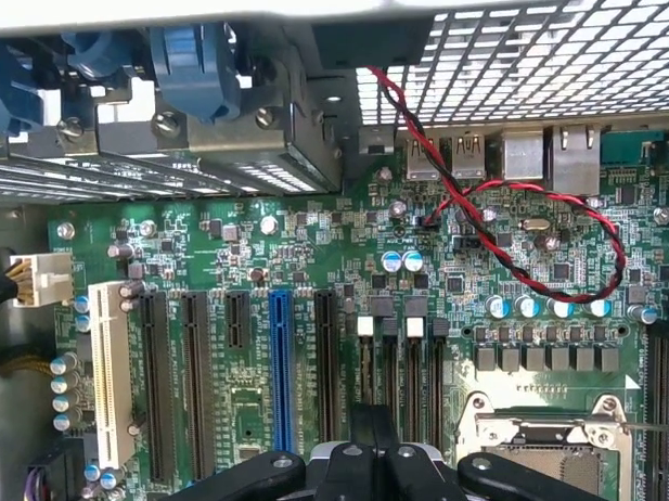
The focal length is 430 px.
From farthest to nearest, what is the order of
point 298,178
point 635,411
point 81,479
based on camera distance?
point 81,479 > point 635,411 > point 298,178

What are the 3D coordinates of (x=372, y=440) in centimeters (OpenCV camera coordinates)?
(1.0, 4.9, 10.9)

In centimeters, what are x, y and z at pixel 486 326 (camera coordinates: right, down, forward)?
(6.8, 3.4, 19.0)

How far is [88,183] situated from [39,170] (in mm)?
38

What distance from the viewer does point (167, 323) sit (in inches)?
8.01

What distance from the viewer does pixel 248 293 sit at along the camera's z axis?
0.653 feet

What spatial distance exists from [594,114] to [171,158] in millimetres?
139

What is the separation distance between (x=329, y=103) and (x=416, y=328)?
0.096m

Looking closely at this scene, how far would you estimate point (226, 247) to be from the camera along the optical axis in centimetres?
20.0

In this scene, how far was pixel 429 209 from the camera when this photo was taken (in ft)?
0.623

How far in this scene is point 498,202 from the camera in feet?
0.613

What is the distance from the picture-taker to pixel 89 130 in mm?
88

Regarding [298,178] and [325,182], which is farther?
[325,182]

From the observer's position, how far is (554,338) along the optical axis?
0.610 ft

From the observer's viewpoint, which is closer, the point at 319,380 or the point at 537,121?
the point at 537,121

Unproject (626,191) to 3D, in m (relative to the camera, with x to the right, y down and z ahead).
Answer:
(0.125, -0.025, 0.181)

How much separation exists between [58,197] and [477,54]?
0.576ft

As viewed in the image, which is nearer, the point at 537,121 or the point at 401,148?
the point at 537,121

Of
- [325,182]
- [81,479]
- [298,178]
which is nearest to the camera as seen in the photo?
[298,178]

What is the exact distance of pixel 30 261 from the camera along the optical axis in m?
0.183

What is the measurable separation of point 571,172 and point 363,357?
11.3cm

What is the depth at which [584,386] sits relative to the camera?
0.187 meters

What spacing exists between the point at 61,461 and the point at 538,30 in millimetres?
246
